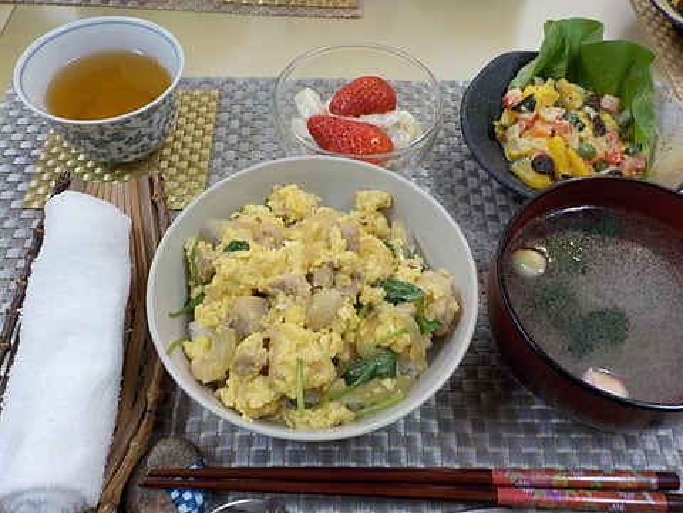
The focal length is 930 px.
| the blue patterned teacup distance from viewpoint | 48 centimetres |
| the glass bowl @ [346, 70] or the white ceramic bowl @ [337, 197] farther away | the glass bowl |
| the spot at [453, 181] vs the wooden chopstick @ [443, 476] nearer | the wooden chopstick @ [443, 476] |
